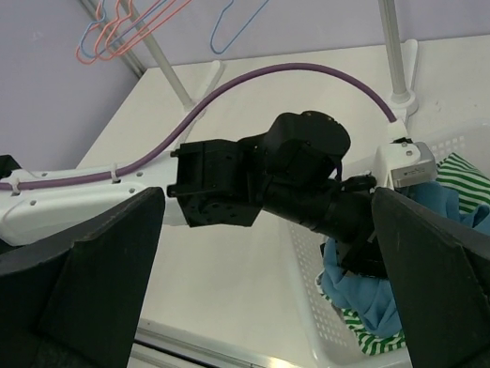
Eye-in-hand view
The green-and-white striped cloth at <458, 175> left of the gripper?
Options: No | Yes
No
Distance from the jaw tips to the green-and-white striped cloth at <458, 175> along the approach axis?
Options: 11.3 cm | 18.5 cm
18.5 cm
